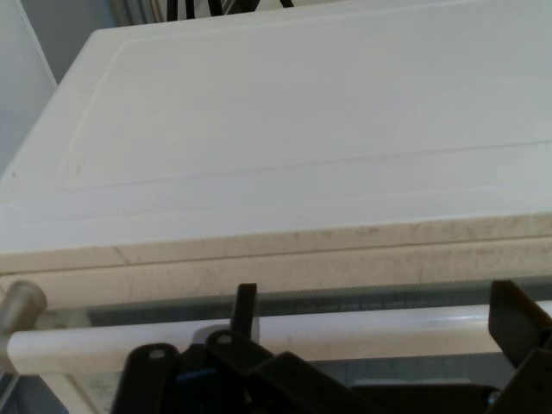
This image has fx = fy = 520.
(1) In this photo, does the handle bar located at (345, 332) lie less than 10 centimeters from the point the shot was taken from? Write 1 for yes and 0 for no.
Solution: 0
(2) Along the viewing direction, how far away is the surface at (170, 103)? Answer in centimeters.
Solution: Approximately 39.0 centimeters.
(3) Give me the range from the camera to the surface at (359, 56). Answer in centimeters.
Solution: Approximately 40.9 centimeters.
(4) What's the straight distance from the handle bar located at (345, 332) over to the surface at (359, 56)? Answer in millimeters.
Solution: Approximately 243 millimeters.
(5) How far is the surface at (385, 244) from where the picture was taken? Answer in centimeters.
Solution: Approximately 27.7 centimeters.
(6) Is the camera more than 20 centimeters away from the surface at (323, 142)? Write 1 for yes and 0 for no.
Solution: 1
